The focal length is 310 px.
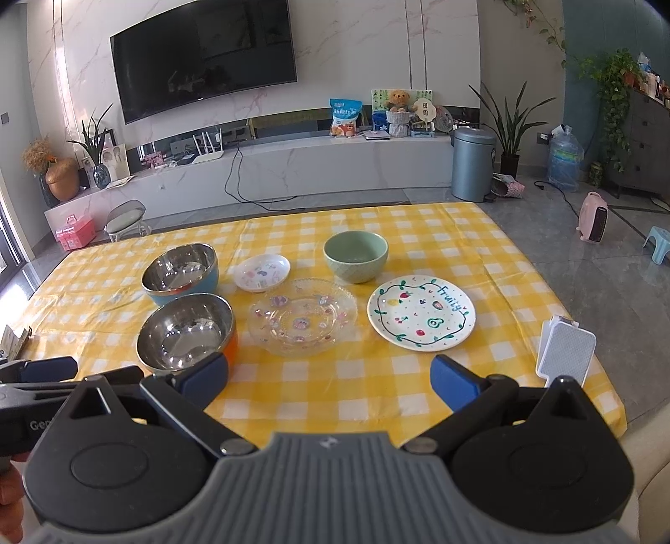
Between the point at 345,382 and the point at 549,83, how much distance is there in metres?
2.560

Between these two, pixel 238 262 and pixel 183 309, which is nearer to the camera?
pixel 183 309

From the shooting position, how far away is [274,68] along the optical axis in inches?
60.56

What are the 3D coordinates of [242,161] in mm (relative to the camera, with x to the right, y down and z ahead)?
(-523, -719, 1739)

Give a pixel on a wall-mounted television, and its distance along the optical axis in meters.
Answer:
(205, 53), 1.432 meters

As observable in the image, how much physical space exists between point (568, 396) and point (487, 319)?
0.363m

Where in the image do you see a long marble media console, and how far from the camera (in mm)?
(294, 168), 1778 mm

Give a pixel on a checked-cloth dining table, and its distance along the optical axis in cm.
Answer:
[418,226], 62.6 cm

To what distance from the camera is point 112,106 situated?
1.606 m

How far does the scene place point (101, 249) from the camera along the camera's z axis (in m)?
0.712

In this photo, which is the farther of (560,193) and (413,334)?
(560,193)

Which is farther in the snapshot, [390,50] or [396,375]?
[390,50]

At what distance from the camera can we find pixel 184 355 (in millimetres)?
349

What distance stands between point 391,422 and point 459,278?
10.82 inches

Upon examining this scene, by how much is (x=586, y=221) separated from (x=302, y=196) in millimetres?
1676

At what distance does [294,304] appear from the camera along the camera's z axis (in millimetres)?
464

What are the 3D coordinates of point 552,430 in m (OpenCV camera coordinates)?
(0.052, 0.034, 0.053)

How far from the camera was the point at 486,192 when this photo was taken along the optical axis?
1.635m

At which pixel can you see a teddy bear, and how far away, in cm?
(397, 101), 169.0 cm

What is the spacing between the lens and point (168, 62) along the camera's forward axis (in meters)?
1.424

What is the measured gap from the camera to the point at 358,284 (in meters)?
0.488
